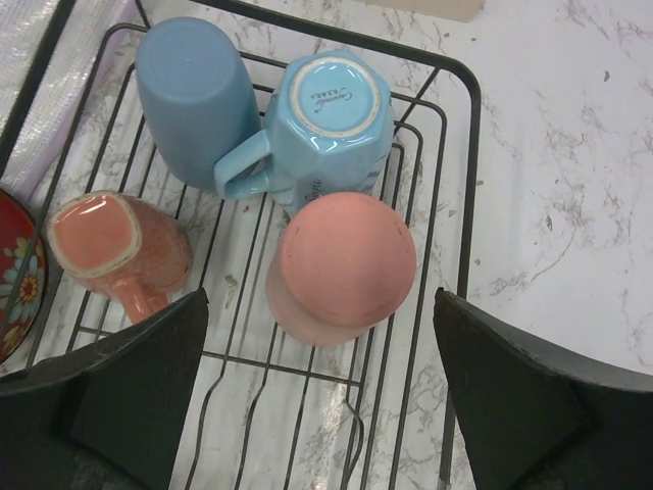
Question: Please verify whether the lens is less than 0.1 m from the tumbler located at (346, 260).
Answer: No

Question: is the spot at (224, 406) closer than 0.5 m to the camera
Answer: Yes

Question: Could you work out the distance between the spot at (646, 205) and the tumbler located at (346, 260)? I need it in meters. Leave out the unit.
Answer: 0.360

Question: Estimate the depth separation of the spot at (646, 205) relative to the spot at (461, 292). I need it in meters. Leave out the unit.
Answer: 0.154

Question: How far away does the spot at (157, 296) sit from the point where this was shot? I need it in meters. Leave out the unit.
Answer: 0.246

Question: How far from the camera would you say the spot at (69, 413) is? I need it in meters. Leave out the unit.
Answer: 0.069

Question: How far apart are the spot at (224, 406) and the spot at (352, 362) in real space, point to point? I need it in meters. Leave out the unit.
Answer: 0.102

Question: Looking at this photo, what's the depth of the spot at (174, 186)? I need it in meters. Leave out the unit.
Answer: 0.324

